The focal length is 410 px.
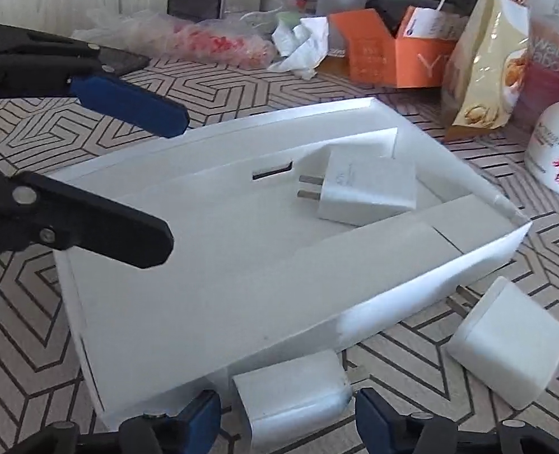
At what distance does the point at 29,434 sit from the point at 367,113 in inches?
12.49

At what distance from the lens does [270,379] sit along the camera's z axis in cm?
13.5

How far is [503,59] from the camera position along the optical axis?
31.4cm

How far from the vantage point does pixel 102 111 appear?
0.183m

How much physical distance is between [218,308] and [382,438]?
0.096m

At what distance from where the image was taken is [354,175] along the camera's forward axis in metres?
0.262

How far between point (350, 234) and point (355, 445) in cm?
10.7

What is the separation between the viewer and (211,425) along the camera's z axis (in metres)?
0.120

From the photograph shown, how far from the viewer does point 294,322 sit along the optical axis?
17.1cm

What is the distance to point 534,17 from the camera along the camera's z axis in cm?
36.0

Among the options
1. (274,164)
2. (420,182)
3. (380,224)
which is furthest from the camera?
(420,182)

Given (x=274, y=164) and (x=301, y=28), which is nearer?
(x=274, y=164)

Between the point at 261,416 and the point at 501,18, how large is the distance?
1.144 feet

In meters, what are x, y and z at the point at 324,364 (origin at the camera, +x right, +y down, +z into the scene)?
(0.016, 0.048, 0.140)

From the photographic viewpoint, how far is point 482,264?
226 mm

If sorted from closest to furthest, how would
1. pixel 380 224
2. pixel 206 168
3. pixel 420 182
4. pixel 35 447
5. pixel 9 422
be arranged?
pixel 35 447
pixel 9 422
pixel 380 224
pixel 206 168
pixel 420 182

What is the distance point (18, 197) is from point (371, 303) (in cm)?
14.7

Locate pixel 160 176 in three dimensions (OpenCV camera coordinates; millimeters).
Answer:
(-73, -33, 250)

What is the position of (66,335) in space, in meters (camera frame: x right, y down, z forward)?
(-0.114, 0.053, 0.196)

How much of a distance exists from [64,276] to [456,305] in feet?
0.694

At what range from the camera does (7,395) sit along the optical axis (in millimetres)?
166

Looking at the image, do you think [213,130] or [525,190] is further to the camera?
[525,190]

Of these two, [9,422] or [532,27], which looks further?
[532,27]
